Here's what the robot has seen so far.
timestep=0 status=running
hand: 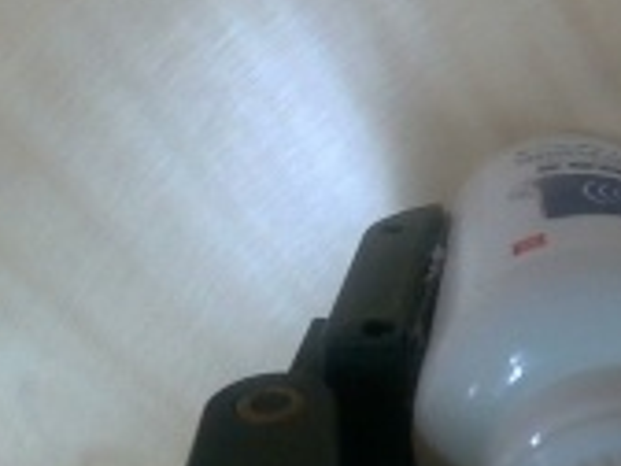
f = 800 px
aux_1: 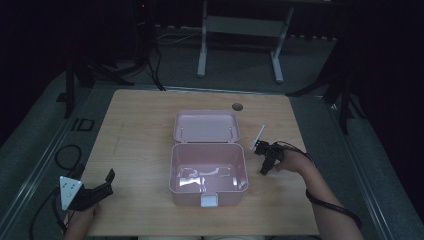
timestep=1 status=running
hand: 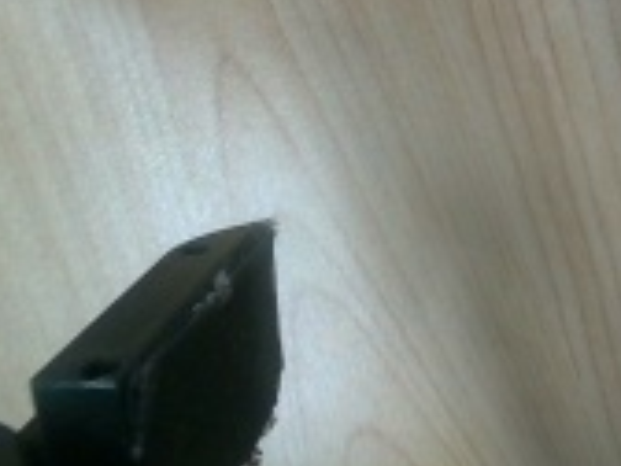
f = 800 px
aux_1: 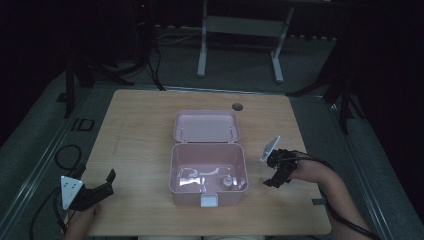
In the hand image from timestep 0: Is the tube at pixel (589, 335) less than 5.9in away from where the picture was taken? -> Yes
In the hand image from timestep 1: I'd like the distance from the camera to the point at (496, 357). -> Along the camera's viewing axis, the point at (496, 357) is 5.9in out.
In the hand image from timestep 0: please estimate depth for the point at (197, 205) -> The depth of the point at (197, 205) is 4.6in.
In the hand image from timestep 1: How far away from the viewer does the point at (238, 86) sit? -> The z-distance from the camera to the point at (238, 86) is 6.1in.
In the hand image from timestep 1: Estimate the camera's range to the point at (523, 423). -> The estimated depth of the point at (523, 423) from the camera is 5.9in.
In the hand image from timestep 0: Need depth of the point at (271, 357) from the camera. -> Judging by eye, the point at (271, 357) is 4.8in from the camera.
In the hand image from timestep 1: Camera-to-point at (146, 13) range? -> Looking through the camera, the point at (146, 13) is about 6.1in away.
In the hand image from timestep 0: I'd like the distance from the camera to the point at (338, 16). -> Along the camera's viewing axis, the point at (338, 16) is 4.1in out.
